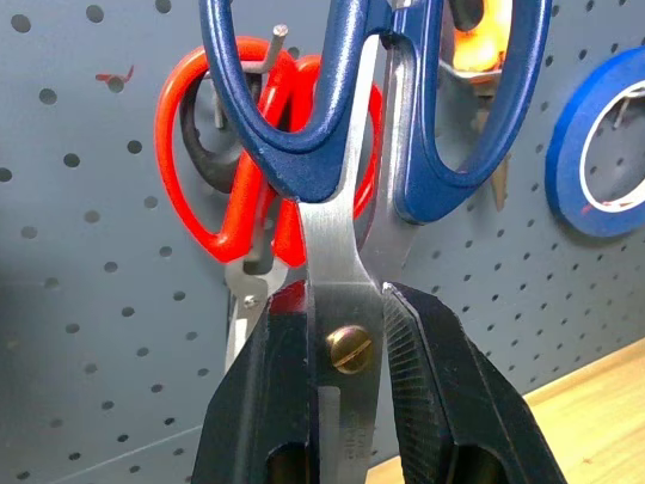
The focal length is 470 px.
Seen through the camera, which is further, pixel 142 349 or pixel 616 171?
pixel 616 171

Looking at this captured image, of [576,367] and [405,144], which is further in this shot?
[576,367]

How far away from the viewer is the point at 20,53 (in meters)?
0.18

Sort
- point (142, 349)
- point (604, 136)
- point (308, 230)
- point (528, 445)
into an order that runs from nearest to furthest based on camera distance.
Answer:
point (528, 445) → point (308, 230) → point (142, 349) → point (604, 136)

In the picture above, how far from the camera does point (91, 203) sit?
0.667ft

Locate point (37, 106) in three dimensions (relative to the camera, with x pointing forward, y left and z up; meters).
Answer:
(0.184, 0.115, 0.055)

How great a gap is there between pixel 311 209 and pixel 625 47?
294mm

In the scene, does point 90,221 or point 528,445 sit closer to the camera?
point 528,445

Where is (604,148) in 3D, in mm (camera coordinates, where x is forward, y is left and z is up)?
(306, -181, 60)

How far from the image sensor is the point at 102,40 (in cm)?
18.5

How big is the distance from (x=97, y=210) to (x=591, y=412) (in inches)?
14.22

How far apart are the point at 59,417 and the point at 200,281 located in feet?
0.35

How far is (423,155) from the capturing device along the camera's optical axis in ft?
0.32

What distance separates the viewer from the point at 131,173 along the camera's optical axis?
20.5cm

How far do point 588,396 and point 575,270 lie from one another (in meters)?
0.10

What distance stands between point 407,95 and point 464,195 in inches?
0.99

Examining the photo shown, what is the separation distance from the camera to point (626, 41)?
0.950 ft

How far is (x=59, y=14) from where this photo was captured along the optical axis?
0.18 m

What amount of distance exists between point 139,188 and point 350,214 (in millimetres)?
145

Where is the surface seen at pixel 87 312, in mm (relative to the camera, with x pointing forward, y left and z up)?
(220, 114, -34)

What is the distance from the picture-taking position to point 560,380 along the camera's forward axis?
0.37 meters

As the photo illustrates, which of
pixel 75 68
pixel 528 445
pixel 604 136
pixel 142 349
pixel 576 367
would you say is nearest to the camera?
pixel 528 445

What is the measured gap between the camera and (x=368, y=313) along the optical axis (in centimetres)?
9.9
